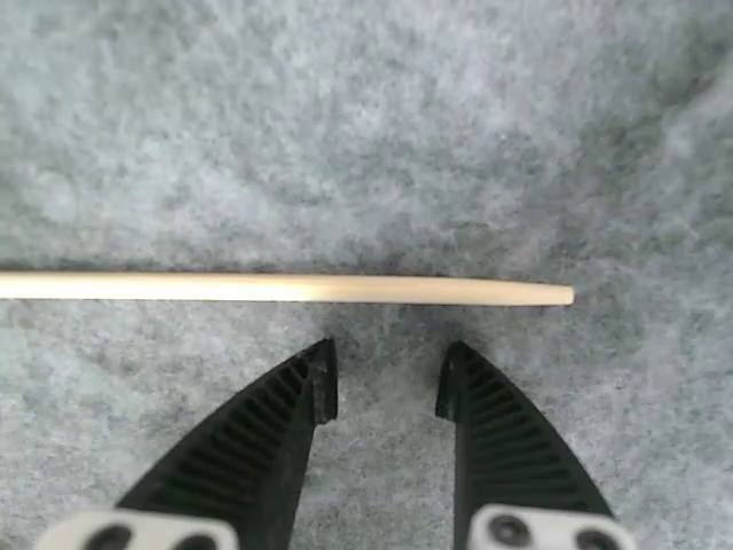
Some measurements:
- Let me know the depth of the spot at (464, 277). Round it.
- Somewhere near 4 inches.
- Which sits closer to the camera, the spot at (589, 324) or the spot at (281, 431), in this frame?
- The spot at (281, 431) is closer to the camera.
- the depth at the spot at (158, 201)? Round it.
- It's about 4 inches away.
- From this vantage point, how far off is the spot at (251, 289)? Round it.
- Depth: 4 inches.
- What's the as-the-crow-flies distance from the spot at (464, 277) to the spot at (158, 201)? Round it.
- It comes to 3 inches.
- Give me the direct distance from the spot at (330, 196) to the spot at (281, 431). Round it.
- I'd say 2 inches.
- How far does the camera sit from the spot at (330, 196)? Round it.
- 4 inches, roughly.
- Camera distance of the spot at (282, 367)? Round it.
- Approximately 4 inches.
